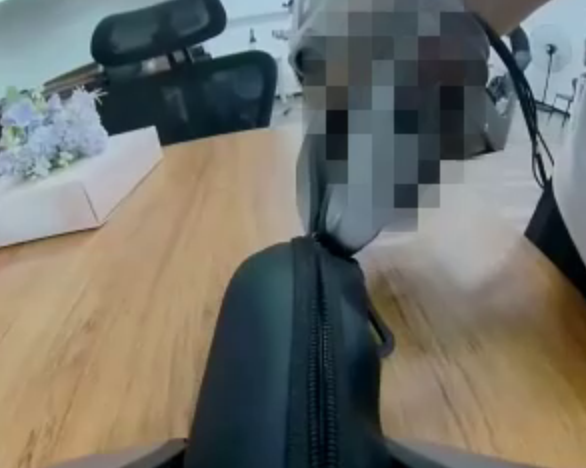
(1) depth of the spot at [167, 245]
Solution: Estimated at 26.1 centimeters.
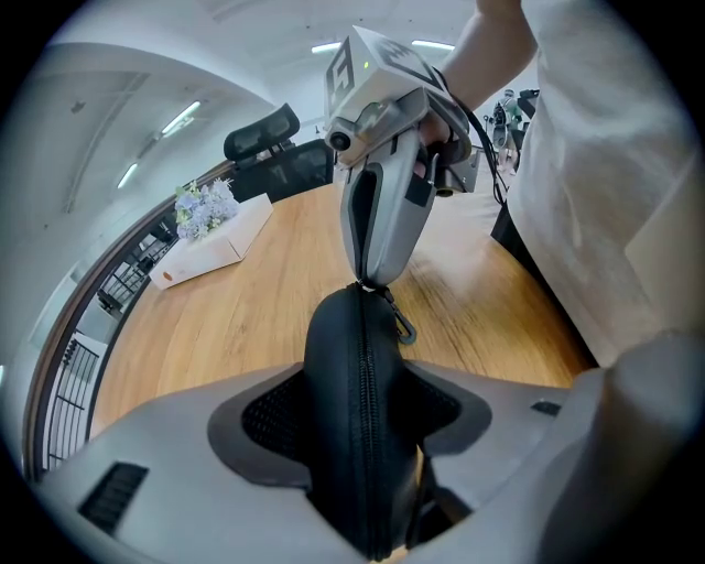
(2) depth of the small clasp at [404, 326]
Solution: Estimated at 14.0 centimeters.
